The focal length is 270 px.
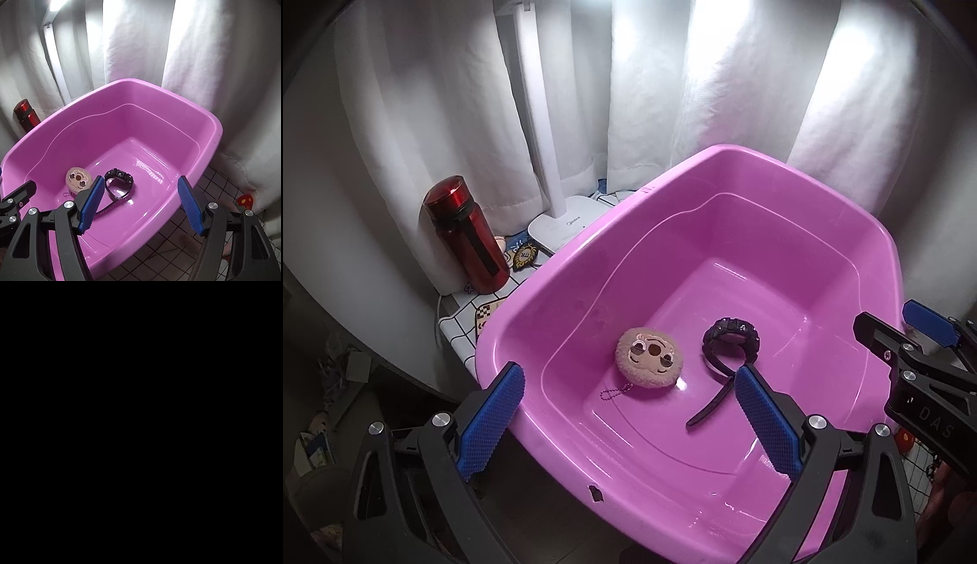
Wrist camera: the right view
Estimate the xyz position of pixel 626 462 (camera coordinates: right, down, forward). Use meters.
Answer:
(-0.006, 0.181, 0.239)

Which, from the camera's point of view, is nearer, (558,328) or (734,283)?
(558,328)

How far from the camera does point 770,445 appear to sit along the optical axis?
0.07m

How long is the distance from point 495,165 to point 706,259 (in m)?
0.36

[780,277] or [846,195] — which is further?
[780,277]

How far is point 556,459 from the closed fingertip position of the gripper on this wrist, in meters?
0.06

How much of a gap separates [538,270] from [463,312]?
0.30m

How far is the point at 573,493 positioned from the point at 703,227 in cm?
32.4

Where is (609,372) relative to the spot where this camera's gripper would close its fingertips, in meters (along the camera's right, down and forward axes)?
(-0.026, 0.061, 0.172)

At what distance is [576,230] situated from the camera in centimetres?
43.8

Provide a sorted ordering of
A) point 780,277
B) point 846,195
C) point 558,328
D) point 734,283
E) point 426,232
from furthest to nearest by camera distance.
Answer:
point 734,283 → point 780,277 → point 426,232 → point 846,195 → point 558,328

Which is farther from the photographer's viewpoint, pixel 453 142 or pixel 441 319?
pixel 441 319

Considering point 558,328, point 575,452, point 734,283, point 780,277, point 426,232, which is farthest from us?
point 734,283

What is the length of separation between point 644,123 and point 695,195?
216mm

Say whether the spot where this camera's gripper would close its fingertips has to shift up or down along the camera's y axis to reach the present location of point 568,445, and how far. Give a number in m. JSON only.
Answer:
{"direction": "down", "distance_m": 0.037}

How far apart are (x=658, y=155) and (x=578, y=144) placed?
0.489ft

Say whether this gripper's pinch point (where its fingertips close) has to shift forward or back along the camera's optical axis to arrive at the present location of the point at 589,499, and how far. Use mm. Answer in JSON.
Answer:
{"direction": "back", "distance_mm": 42}

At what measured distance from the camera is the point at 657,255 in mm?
269

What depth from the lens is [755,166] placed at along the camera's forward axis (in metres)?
0.27

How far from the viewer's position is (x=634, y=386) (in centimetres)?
30.0

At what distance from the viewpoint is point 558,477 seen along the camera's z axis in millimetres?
95

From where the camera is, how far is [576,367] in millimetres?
235

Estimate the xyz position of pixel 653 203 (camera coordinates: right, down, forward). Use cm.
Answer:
(1.8, -7.4, 21.8)

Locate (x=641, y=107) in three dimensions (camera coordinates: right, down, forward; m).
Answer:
(0.016, -0.300, 0.363)

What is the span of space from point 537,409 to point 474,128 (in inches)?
14.88

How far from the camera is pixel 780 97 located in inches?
9.27

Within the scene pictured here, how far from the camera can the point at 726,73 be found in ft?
0.64
